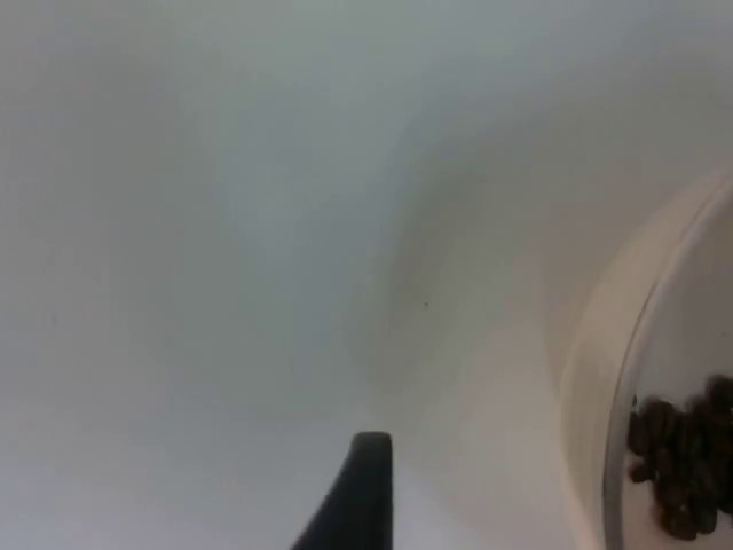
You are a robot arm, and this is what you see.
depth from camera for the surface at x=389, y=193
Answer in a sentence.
The camera sees the surface at x=389, y=193 at a depth of 17.3 cm.
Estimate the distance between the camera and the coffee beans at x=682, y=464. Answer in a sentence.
Seen from the camera, the coffee beans at x=682, y=464 lie at a depth of 18.3 cm.
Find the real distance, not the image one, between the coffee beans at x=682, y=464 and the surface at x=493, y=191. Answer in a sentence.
From the coffee beans at x=682, y=464 to the surface at x=493, y=191 it is 8.6 cm.
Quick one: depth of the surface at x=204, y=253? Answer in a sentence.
Along the camera's viewing axis, the surface at x=204, y=253 is 16.6 cm out.
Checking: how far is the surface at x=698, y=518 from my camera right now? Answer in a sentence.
The distance between the camera and the surface at x=698, y=518 comes out to 18.5 cm.
